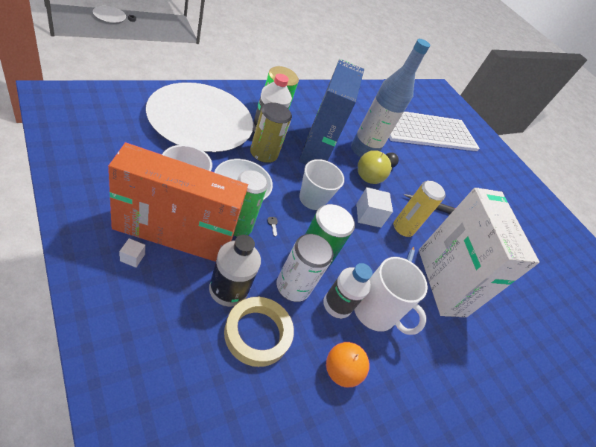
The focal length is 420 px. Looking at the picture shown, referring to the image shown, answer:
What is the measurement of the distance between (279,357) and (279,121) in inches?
18.40

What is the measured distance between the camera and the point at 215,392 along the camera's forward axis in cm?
61.3

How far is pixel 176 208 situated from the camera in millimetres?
661

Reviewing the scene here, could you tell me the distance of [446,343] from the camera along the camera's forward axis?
79.1 cm

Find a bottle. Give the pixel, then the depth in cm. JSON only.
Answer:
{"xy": [235, 271], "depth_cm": 63.1}

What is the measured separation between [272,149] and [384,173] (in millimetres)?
264

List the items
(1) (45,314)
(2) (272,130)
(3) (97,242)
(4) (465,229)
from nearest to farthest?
1. (3) (97,242)
2. (4) (465,229)
3. (2) (272,130)
4. (1) (45,314)

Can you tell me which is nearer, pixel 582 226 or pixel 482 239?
pixel 482 239

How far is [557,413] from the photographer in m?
0.767

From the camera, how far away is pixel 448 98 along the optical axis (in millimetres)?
1418

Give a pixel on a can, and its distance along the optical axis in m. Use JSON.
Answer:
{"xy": [270, 132], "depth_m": 0.879}

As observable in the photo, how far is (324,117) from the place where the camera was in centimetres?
88.5

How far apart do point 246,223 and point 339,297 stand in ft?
0.697

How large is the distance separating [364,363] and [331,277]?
19.7 centimetres

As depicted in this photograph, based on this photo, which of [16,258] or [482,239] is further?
[16,258]

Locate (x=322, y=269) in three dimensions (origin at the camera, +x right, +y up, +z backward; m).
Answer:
(0.040, -0.073, -0.672)

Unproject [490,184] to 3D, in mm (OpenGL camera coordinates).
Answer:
(537, 109, -1170)

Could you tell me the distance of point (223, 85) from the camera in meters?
1.085

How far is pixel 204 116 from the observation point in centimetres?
98.0
